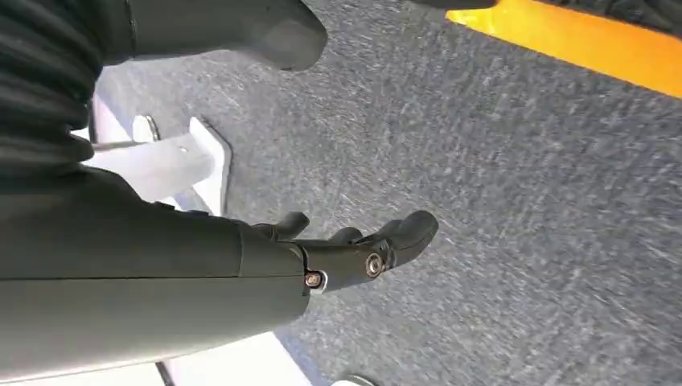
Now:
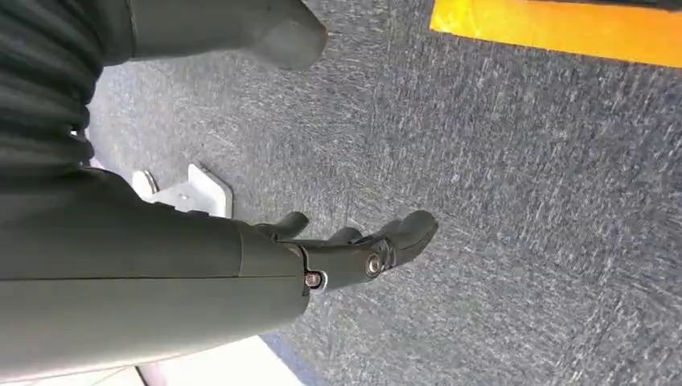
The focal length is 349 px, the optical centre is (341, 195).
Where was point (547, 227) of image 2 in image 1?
[526, 231]
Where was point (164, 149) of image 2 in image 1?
[168, 98]
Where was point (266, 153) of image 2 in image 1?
[269, 117]
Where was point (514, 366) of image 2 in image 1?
[474, 353]
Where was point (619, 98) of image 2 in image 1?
[616, 118]
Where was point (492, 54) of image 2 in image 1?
[503, 54]
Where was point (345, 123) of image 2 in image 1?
[349, 100]
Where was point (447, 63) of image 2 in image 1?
[457, 56]
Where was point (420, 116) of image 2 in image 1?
[423, 104]
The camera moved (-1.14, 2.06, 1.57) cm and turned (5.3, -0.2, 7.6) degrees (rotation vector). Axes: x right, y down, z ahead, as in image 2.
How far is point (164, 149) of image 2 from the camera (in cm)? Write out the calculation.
Match in image 1: (168, 98)
Lens distortion: small
Without the rotation = (168, 98) rotated by (-5.3, 0.2, -7.6) degrees = (164, 155)
Shift in y = 155 − 149 = 6 px, too small to triangulate
Depth by eye ≈ 162.6 cm
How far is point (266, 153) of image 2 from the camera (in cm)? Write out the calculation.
Match in image 1: (269, 117)
Lens distortion: small
Without the rotation = (269, 117) rotated by (-5.3, 0.2, -7.6) degrees = (264, 160)
Shift in y = 160 − 153 = 7 px, too small to triangulate
Depth by eye ≈ 105.2 cm
